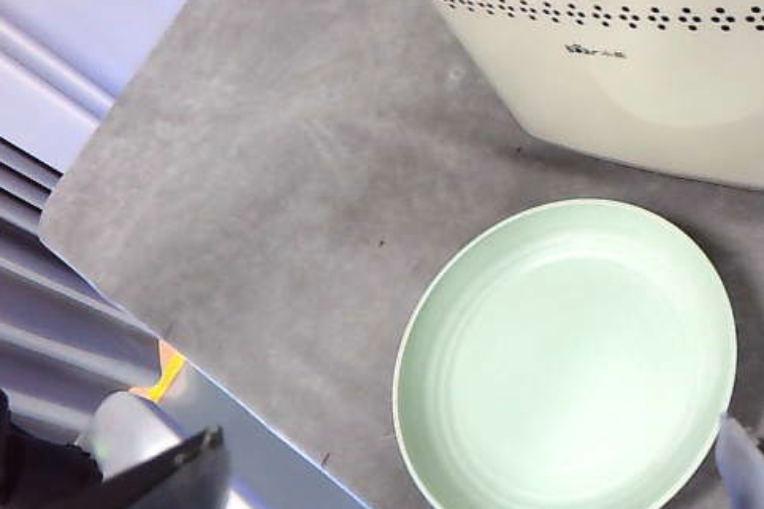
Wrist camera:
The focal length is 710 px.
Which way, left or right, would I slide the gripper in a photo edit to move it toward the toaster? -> right
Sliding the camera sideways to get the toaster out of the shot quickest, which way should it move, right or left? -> left
